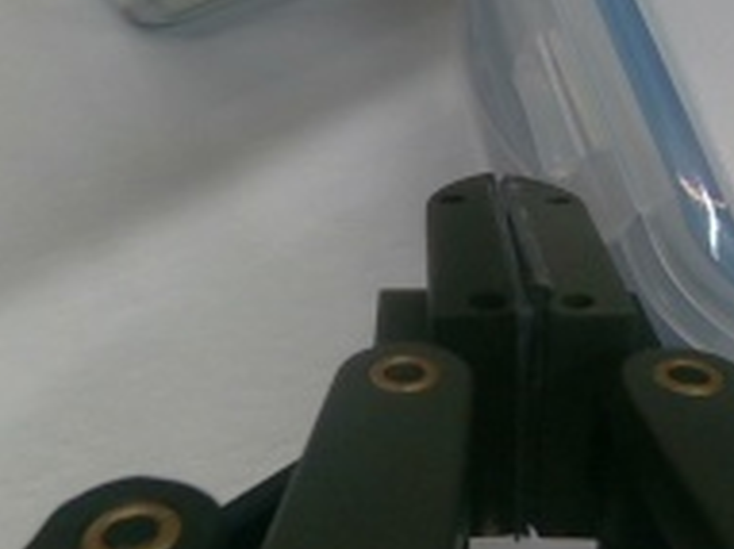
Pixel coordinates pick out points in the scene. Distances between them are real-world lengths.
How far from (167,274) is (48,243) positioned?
2.2 centimetres

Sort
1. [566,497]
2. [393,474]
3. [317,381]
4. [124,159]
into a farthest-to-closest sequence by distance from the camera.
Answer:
[124,159]
[317,381]
[566,497]
[393,474]

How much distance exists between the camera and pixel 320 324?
14.9cm

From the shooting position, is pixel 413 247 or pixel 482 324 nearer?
pixel 482 324

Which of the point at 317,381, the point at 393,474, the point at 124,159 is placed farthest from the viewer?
the point at 124,159

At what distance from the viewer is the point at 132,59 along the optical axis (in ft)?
0.584

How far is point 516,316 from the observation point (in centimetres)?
8.4

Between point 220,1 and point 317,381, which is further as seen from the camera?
point 220,1

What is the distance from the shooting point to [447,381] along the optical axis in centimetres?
7.6

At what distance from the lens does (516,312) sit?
0.084 metres

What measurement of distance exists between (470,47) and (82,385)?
0.103m

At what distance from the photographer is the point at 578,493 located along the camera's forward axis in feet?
0.279

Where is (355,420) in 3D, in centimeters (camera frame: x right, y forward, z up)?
(-0.1, 7.2, -1.2)

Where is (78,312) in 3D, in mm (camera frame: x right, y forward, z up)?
(-49, 149, -7)

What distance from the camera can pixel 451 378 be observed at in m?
0.077

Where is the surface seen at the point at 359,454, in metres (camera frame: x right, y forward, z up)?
(0.000, 0.067, -0.015)

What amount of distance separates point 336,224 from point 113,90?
0.180ft

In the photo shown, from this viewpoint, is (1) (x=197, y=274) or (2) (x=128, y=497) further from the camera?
(1) (x=197, y=274)

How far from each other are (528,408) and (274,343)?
0.070 meters

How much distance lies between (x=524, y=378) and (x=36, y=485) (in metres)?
0.086

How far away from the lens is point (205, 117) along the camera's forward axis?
0.562ft

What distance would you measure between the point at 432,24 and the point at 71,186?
0.085m

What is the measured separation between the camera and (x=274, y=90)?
176mm
